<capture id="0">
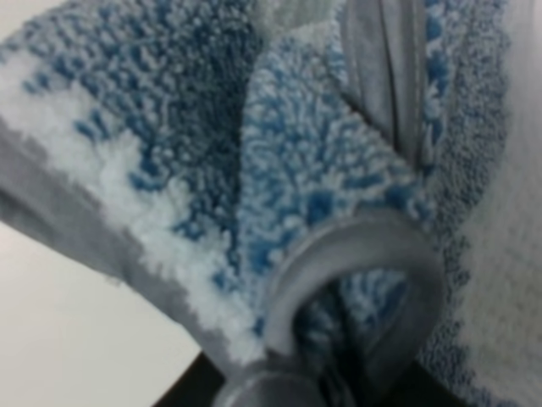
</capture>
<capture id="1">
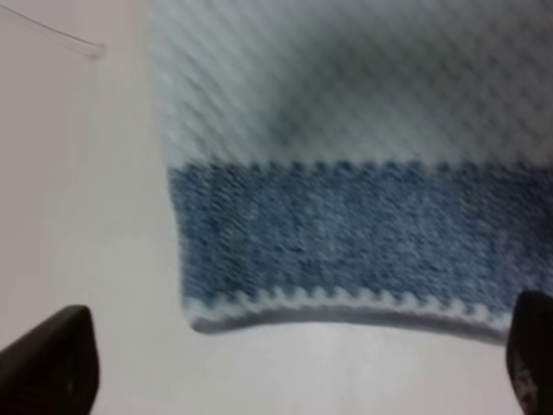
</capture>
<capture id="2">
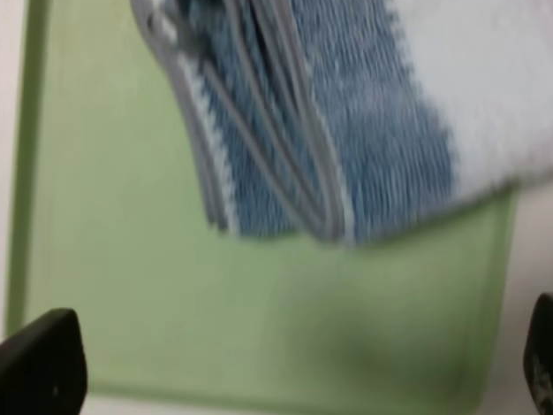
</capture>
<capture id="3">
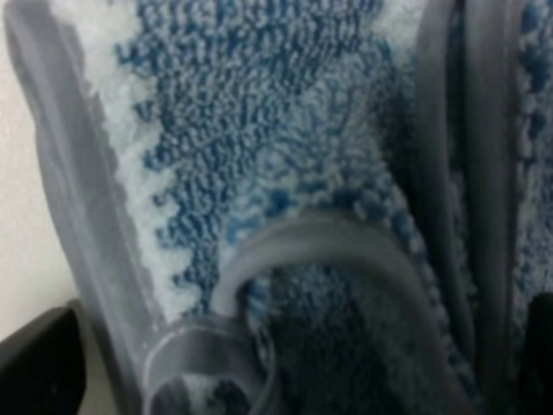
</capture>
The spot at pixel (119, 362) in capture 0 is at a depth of 9.2 in.
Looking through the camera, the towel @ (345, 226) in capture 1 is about 7.4 in away.
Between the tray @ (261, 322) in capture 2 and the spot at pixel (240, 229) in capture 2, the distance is 2.2 in.
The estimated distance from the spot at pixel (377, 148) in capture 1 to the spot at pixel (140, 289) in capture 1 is 5.2 in.
